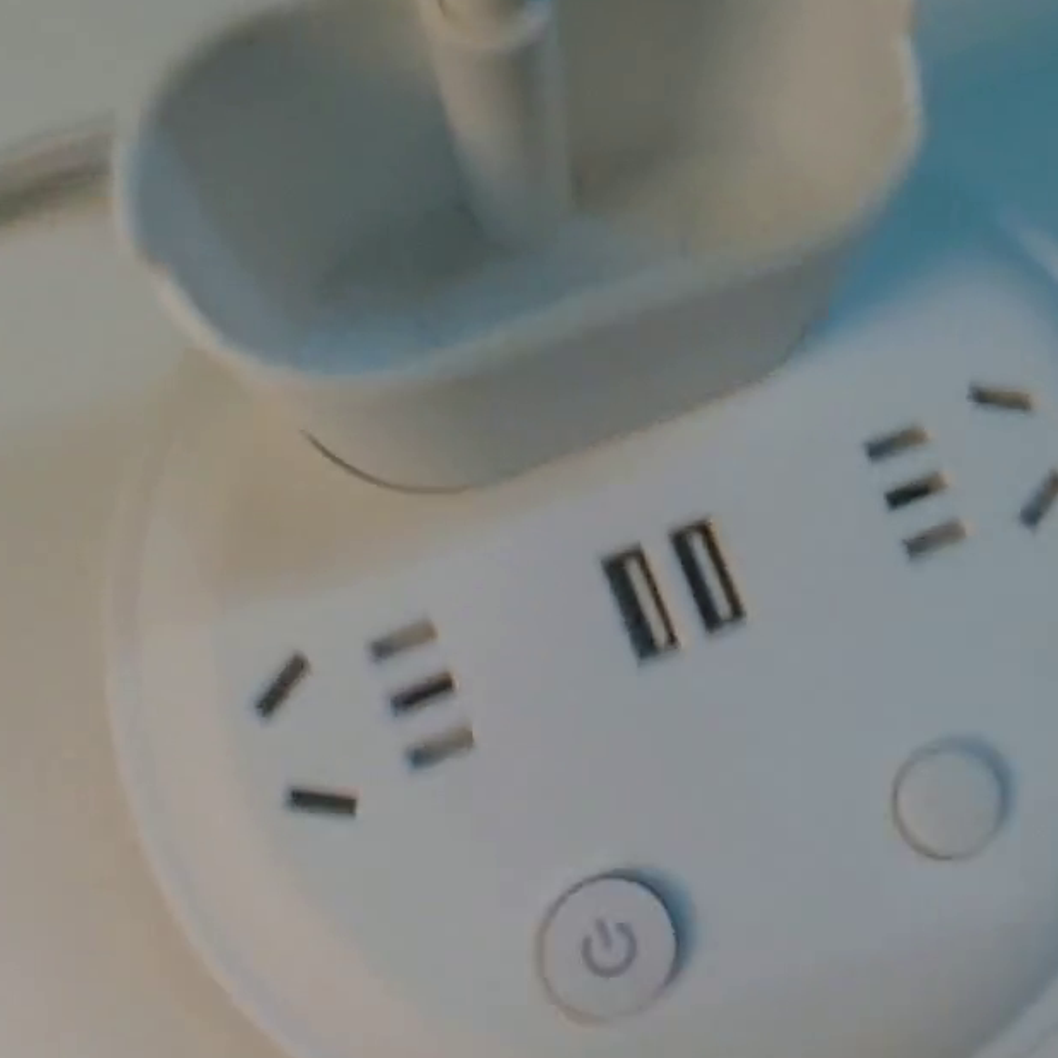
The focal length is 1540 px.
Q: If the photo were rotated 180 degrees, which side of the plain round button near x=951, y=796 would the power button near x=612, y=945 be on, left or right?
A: right
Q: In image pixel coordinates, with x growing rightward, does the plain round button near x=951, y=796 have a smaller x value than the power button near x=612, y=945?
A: no
